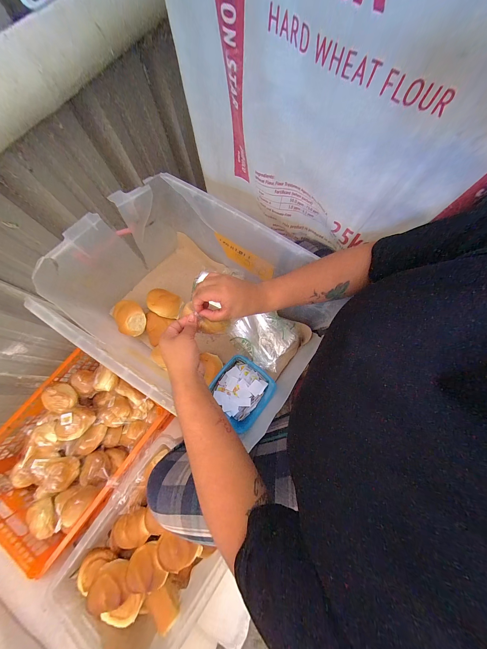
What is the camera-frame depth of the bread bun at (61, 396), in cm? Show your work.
Edges: (40, 398), (78, 398)
True size parallel to the image plane: about 10.0 cm
Apparent size = 78 - 40 = 38 px
Focal length: about 210 px
Distance = focal length * true size / apparent size = 210 * 10.0 / 38 = 55.3 cm
